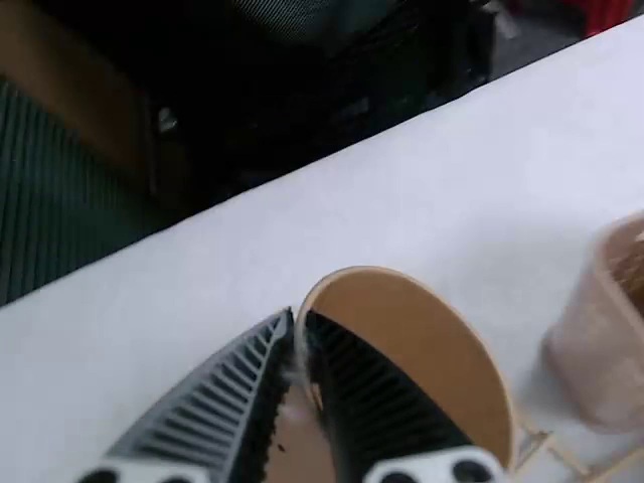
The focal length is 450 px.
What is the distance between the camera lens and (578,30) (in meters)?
1.22

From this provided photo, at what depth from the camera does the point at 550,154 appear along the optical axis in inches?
14.46

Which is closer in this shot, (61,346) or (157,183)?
(61,346)

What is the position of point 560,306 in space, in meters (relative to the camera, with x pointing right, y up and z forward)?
(0.166, -0.045, 0.318)

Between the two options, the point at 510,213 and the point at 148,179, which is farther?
the point at 148,179

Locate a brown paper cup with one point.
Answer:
[413,347]

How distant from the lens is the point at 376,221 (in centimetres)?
39.0

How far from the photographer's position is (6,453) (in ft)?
1.33

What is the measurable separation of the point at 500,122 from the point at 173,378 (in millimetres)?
355

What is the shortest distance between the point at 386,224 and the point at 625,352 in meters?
0.22

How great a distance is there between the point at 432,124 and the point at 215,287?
9.69 inches

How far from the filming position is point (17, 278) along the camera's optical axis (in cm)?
72.9

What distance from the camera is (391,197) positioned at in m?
0.40

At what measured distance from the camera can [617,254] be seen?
0.668ft

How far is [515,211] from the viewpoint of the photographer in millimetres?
356

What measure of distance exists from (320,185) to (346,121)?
0.35 metres

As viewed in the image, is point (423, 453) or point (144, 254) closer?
point (423, 453)

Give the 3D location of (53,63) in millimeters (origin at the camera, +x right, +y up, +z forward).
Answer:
(-558, 368, 944)
